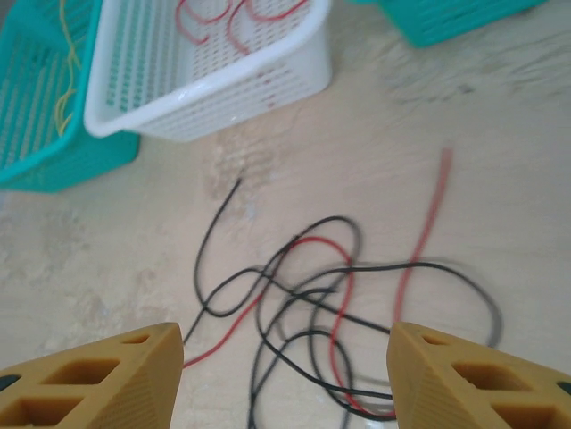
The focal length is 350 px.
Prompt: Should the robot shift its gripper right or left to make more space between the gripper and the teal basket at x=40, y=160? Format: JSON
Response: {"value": "right"}

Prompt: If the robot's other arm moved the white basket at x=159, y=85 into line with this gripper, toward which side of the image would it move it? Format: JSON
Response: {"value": "right"}

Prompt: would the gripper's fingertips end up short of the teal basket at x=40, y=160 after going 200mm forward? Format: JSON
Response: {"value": true}

